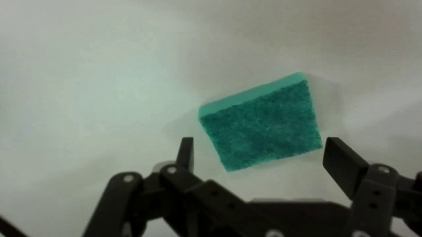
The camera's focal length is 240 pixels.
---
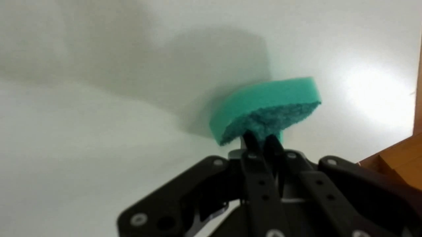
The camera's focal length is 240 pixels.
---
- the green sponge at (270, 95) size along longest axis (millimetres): 65
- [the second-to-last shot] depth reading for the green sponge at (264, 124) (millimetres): 187
